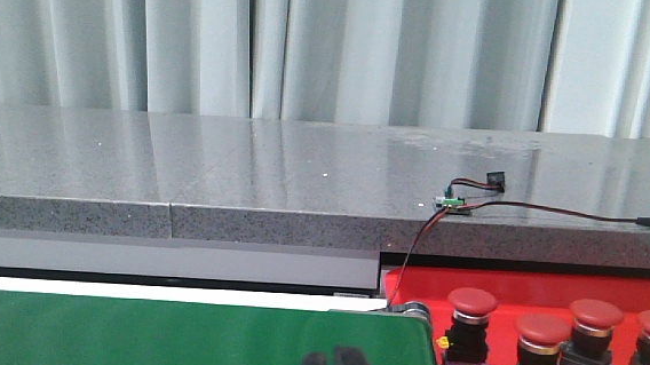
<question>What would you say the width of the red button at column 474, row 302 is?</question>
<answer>about 3.6 cm</answer>
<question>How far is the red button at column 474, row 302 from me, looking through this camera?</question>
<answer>about 43.7 cm</answer>
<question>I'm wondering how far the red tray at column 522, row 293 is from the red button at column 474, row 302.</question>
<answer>about 18.2 cm</answer>
